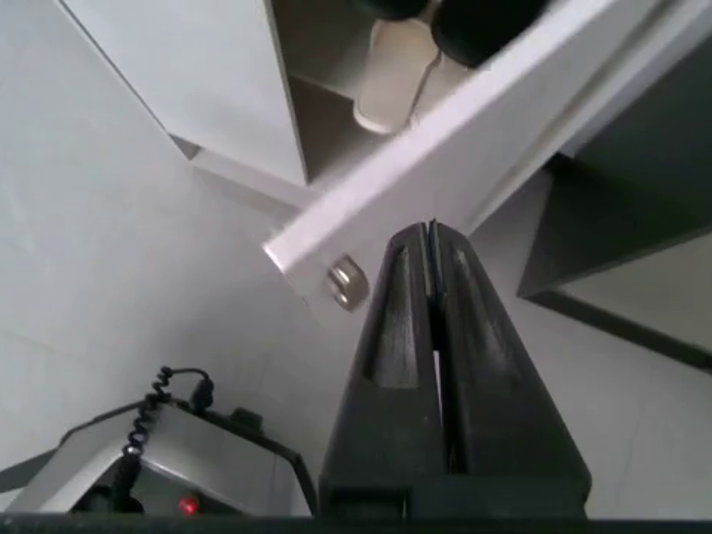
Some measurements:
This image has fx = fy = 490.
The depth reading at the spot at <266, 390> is 99 cm.
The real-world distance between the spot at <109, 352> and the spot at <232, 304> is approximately 26 cm.
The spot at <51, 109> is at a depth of 106 cm.
